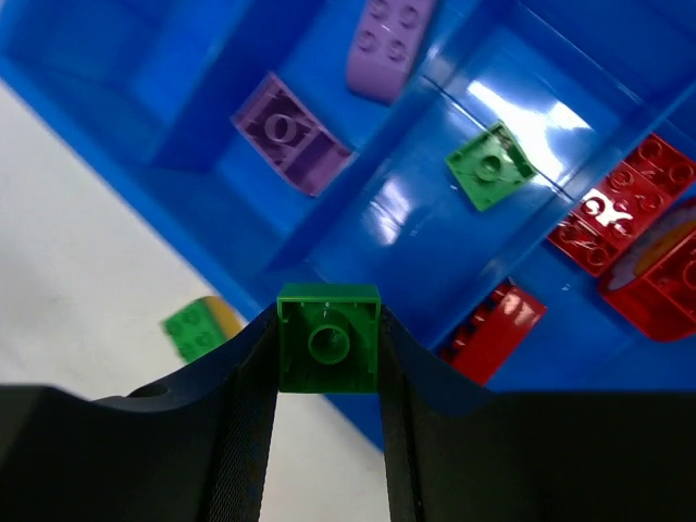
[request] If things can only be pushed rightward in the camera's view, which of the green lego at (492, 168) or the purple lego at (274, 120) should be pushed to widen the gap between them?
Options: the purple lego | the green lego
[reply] the green lego
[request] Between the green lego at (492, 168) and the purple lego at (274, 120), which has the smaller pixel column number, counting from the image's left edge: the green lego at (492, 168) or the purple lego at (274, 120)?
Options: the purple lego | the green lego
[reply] the purple lego
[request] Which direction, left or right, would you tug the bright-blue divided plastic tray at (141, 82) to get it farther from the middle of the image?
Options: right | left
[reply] left
